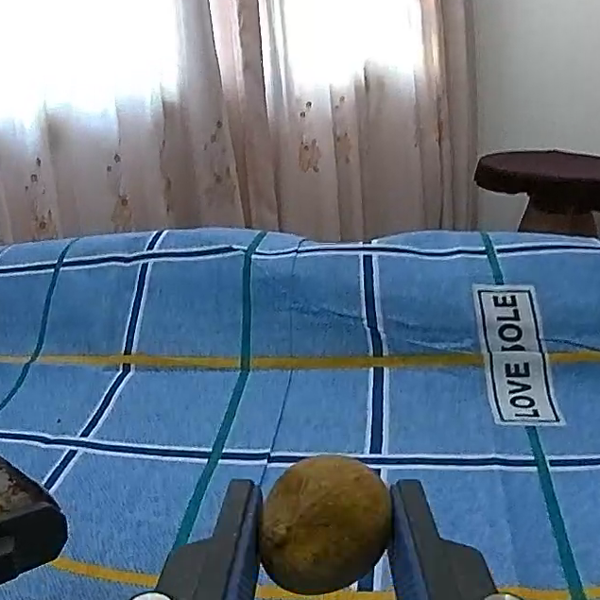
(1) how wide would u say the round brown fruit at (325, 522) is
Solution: Approximately 25 mm.
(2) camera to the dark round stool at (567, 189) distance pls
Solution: Approximately 1740 mm.
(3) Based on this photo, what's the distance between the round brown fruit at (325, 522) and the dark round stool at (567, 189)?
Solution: Approximately 1911 mm.
